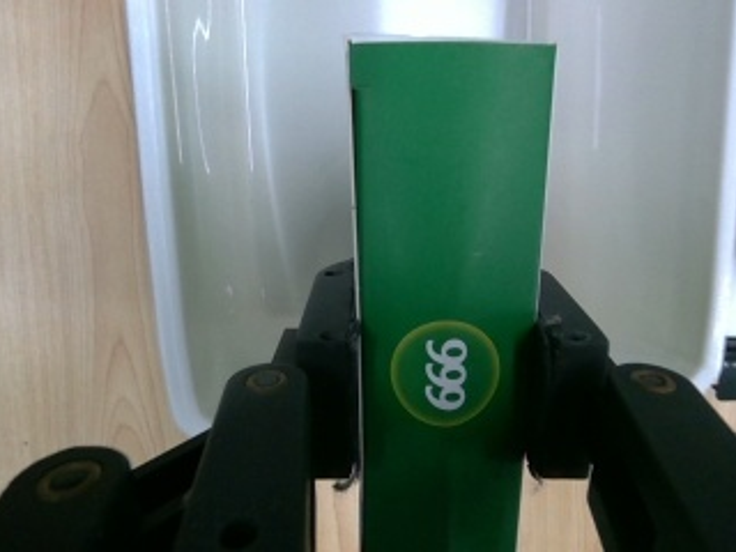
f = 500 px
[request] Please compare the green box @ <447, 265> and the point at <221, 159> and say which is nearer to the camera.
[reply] the green box @ <447, 265>
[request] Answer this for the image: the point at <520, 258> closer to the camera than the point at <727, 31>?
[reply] yep
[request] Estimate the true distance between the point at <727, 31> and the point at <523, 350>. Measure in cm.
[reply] approximately 26.8 centimeters
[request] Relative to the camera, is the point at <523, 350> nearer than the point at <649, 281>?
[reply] yep
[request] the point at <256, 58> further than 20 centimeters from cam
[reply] yep
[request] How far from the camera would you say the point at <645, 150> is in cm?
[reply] approximately 27.0 centimeters
